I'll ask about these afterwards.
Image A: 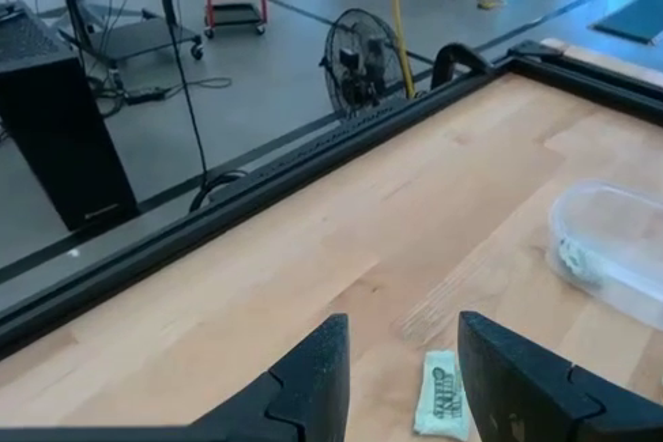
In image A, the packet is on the right.
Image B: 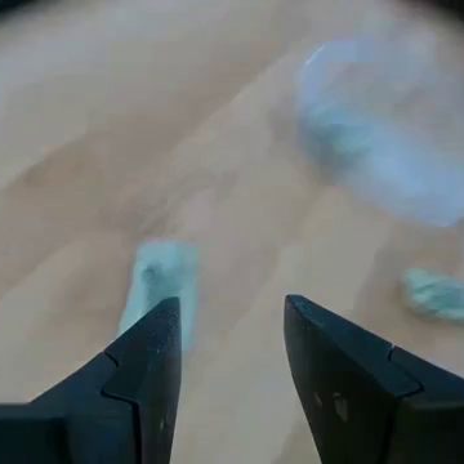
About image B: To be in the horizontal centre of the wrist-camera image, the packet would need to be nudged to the right.
